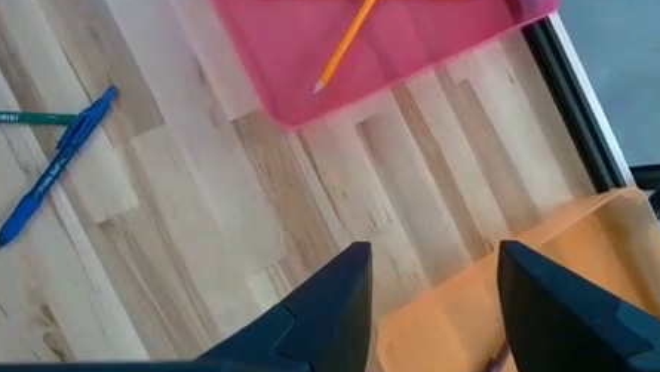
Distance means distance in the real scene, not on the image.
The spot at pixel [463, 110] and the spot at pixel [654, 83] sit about 1.32 metres from each other.
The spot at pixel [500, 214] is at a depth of 0.42 metres.
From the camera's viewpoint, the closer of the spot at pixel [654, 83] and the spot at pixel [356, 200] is the spot at pixel [356, 200].
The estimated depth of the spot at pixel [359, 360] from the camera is 0.09 metres.
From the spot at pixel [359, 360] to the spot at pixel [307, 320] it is 0.02 metres.
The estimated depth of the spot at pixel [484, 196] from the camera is 0.42 metres.
